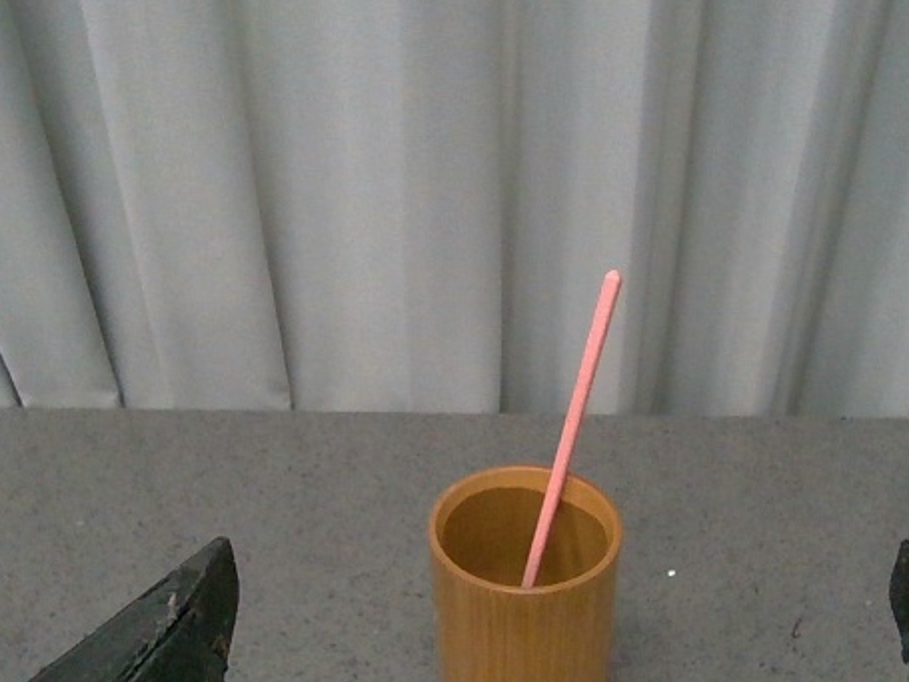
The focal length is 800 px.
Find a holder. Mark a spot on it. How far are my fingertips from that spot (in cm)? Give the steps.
Where the fingertips would meet: at (546, 560), depth ≈ 10.0 cm
Holder: at (528, 653), depth ≈ 32.4 cm
Ahead = object depth − fingertip depth = 32.4 − 10.0 = 22.4 cm
Right of the fingertips ≈ 1.0 cm
Down from the fingertips ≈ 8.8 cm
Distance = √(ahead² + right² + down²) = √(22.4² + 1.0² + 8.8²) = 24.1 cm
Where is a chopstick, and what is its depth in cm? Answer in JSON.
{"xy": [572, 419], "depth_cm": 36.0}
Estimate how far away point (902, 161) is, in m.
0.590
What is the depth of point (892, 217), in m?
0.610
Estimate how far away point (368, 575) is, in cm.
49.2
